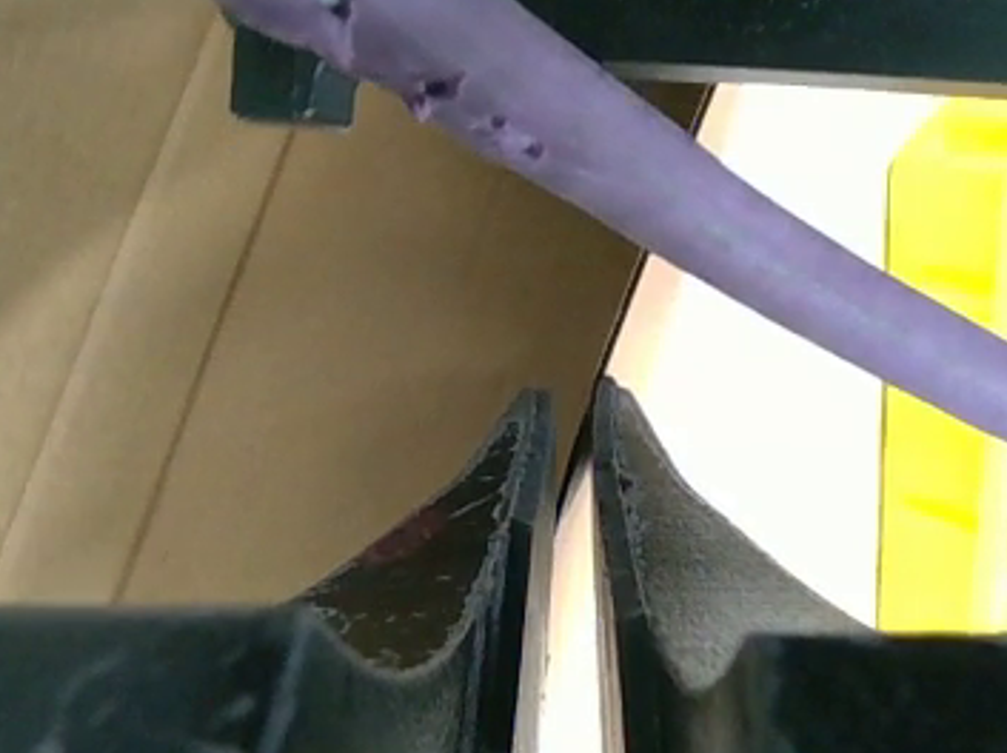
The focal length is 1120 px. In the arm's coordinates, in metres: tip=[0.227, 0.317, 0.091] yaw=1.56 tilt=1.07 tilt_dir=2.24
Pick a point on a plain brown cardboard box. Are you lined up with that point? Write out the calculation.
Plain brown cardboard box: pixel (61, 335)
Going straight down, the gripper lands at: (181, 308)
Gap right in the image ≈ -0.021 m
Gap up in the image ≈ 0.000 m
Image right, in the arm's axes = (cos(yaw), sin(yaw)) = (cos(1.56), sin(1.56)) = (0.011, 1.000)
Image up, in the arm's axes = (-sin(yaw), cos(yaw)) = (-1.000, 0.011)
Move = gap right × image right + gap up × image up = -0.021 × (0.011, 1.000) + 0.000 × (-1.000, 0.011) = (0.000, -0.021) m
Target = tip + move = (0.227, 0.317) + (0.000, -0.021) = (0.227, 0.296) m
Distance to move = √(0.000² + (-0.021)²) = 0.021 m
Lined up (within 0.02 m)? 0.021 ≥ 0.02, so no
